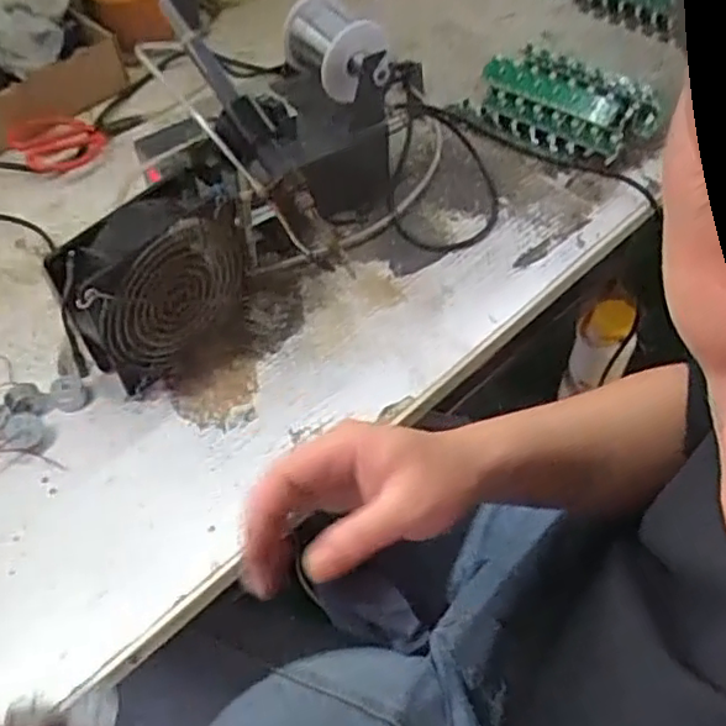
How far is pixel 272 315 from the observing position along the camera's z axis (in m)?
0.57

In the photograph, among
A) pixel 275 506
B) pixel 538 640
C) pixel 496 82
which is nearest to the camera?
pixel 275 506

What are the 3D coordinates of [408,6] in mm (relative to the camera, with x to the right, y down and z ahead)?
(49, -384, 805)

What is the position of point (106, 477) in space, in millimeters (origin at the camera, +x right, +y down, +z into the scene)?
(-169, 75, 493)

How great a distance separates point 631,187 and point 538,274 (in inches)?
5.19

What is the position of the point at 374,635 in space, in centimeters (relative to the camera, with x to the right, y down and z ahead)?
(0.9, 19.8, 54.4)

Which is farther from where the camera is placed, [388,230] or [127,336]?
[388,230]

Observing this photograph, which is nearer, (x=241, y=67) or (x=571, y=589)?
(x=571, y=589)

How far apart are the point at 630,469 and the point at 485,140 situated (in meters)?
0.34

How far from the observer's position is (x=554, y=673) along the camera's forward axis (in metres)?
0.43

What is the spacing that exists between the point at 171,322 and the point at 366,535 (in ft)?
0.75

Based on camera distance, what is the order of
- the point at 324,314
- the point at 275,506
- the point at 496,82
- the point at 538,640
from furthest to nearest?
the point at 496,82 > the point at 324,314 > the point at 538,640 > the point at 275,506

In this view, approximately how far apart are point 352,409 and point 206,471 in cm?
10.8

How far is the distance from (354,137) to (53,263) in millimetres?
258

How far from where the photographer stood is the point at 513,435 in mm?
440

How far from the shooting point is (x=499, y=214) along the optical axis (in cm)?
62.9

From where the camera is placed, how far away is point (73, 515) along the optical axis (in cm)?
47.9

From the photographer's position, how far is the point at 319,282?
0.59m

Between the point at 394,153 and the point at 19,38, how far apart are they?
34.2 centimetres

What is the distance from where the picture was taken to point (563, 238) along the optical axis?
60.7 cm

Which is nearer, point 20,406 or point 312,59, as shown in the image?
point 20,406

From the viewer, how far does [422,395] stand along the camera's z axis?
20.74 inches

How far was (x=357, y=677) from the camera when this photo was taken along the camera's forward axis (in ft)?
1.70
